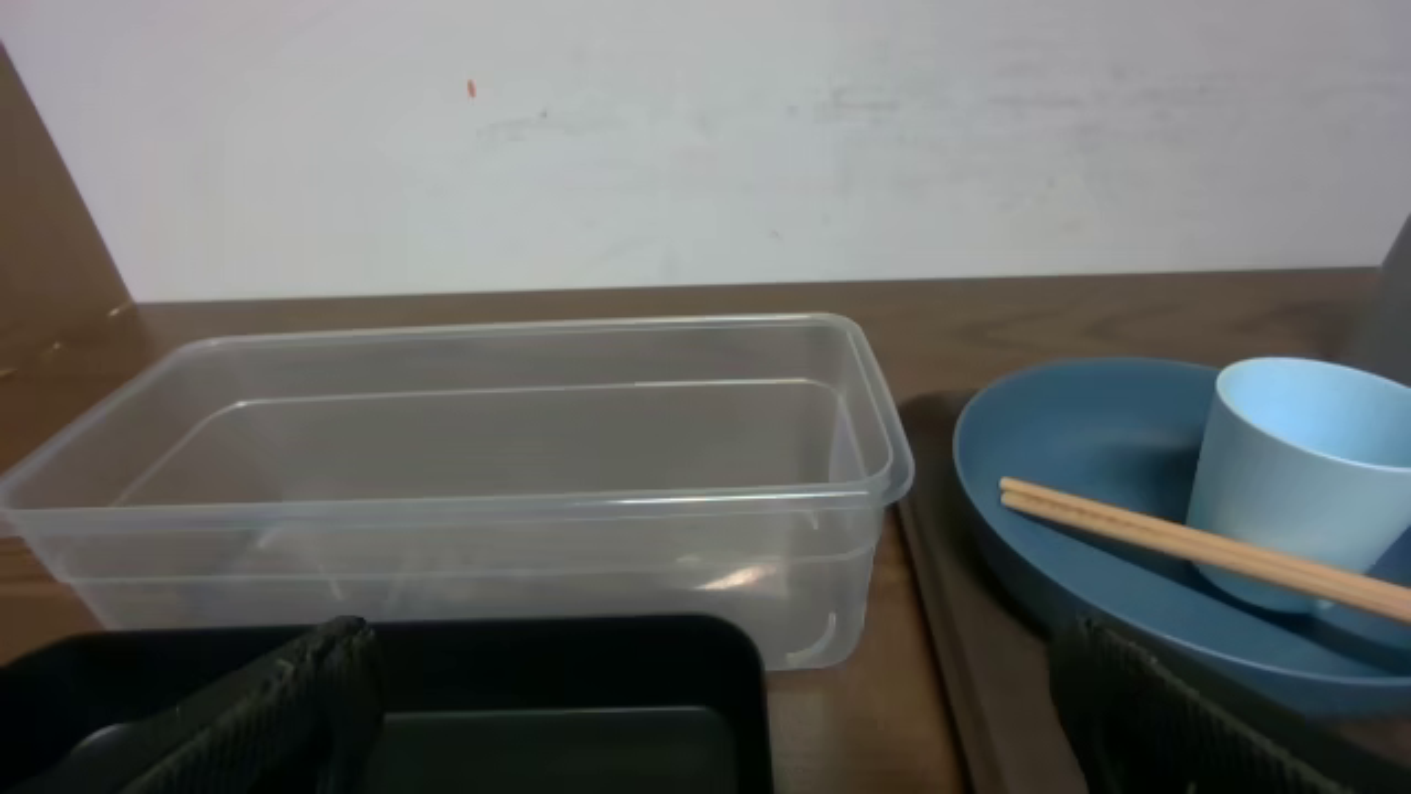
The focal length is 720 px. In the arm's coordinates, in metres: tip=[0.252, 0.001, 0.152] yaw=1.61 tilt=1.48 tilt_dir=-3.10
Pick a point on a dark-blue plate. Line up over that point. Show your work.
Dark-blue plate: pixel (1085, 428)
Where the gripper would land: below the picture
Offset right in the picture ≈ 0.198 m
Offset up in the picture ≈ 0.252 m
Picture right, in the arm's axes = (cos(yaw), sin(yaw)) = (cos(1.61), sin(1.61)) = (-0.039, 0.999)
Picture up, in the arm's axes = (-sin(yaw), cos(yaw)) = (-0.999, -0.039)
Move = offset right × picture right + offset up × picture up = 0.198 × (-0.039, 0.999) + 0.252 × (-0.999, -0.039) = (-0.259, 0.188) m
Goal = tip + move = (0.252, 0.001) + (-0.259, 0.188) = (-0.007, 0.189) m
Distance to move = √((-0.259)² + 0.188²) = 0.320 m
Already lined up (within 0.02 m)? 0.320 ≥ 0.02, so no
